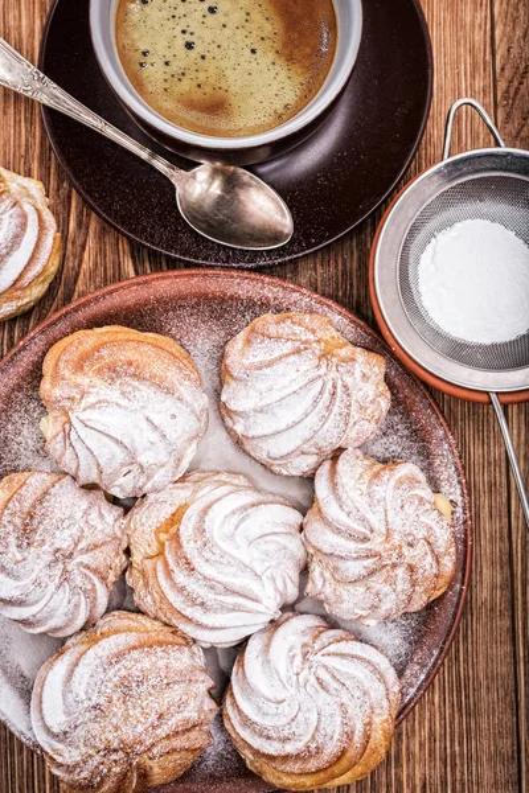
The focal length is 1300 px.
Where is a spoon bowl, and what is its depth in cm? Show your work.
Location: (233, 208)
Edges: (175, 181), (291, 234)
Size in pixels = sqrt((291 - 175)**2 + (234 - 181)**2) = 128 px
Real size ~ 4.8 cm
Depth = focal length * real size / size in pixels = 1300 * 4.8 / 128 = 48.8 cm
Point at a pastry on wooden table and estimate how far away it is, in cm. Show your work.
Location: (214, 557)
Edges: (130, 545), (303, 567)
Size in pixels = sqrt((303 - 130)**2 + (567 - 545)**2) = 174 px
Real size ~ 6.3 cm
Depth = focal length * real size / size in pixels = 1300 * 6.3 / 174 = 47.1 cm
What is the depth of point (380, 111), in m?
0.48
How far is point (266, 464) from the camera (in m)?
0.48
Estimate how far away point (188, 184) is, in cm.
48.1
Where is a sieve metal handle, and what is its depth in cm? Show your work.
Location: (483, 116)
Edges: (446, 128), (491, 119)
Size in pixels = sqrt((491 - 446)**2 + (128 - 119)**2) = 46 px
Real size ~ 1.7 cm
Depth = focal length * real size / size in pixels = 1300 * 1.7 / 46 = 48.0 cm
